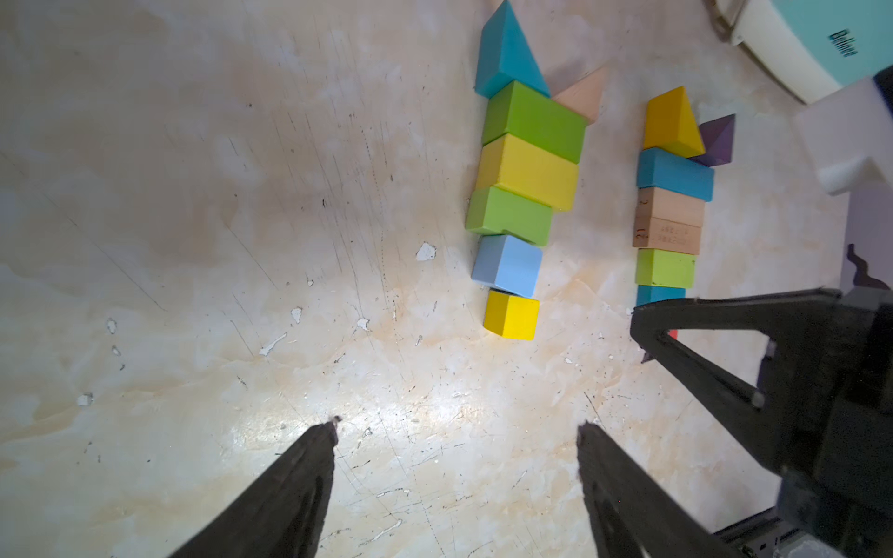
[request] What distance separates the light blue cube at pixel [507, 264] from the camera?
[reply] About 19 centimeters.
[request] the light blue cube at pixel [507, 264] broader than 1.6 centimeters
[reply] Yes.
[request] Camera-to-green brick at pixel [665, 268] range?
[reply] Its depth is about 27 centimeters.
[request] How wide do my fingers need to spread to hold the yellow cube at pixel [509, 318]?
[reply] 3 centimeters wide.
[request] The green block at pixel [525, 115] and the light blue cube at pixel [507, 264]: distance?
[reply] Roughly 8 centimeters in a straight line.
